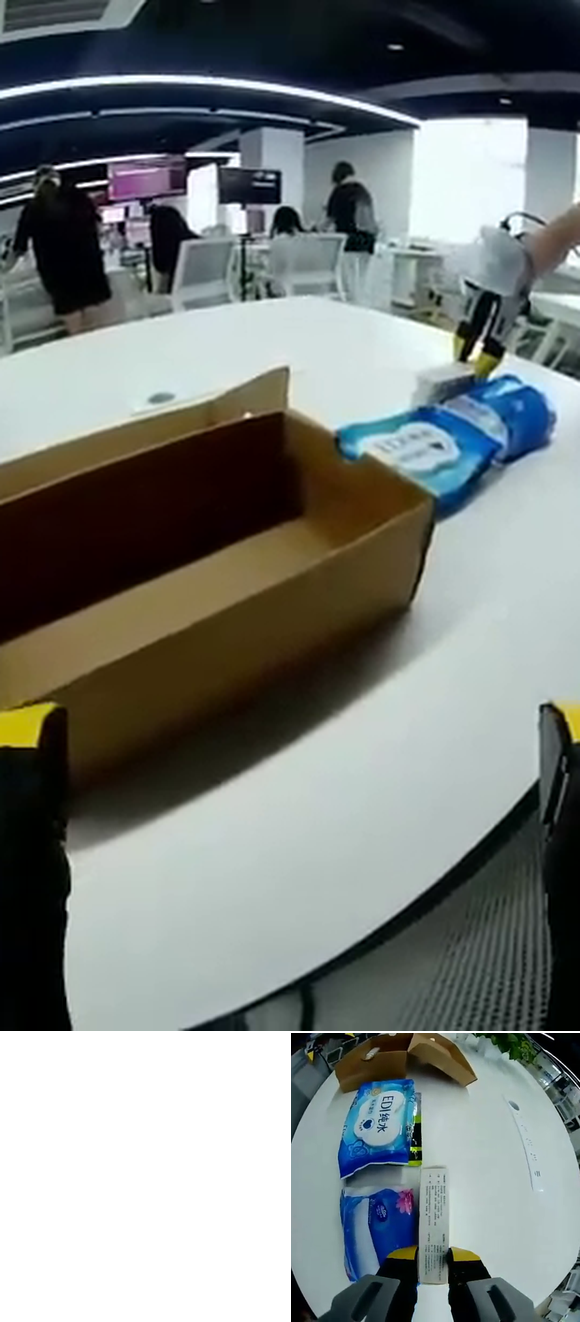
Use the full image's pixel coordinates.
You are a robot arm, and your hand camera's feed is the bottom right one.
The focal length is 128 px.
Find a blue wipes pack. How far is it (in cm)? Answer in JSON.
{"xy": [378, 1123], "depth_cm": 15.0}
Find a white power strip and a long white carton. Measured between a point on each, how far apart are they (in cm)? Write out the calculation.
White power strip: at (527, 1147), depth ≈ 23.9 cm
Long white carton: at (433, 1222), depth ≈ 10.9 cm
Gap across the image ≈ 26.5 cm
Depth gap = 23.9 - 10.9 = 13.0 cm
Distance = sqrt(gap across the image^2 + depth gap^2) = sqrt(26.5^2 + 13.0^2) = 29.5 cm
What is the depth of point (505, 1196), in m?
0.203
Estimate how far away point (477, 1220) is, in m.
0.187
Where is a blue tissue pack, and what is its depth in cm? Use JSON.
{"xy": [374, 1229], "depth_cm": 10.4}
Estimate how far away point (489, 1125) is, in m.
0.224
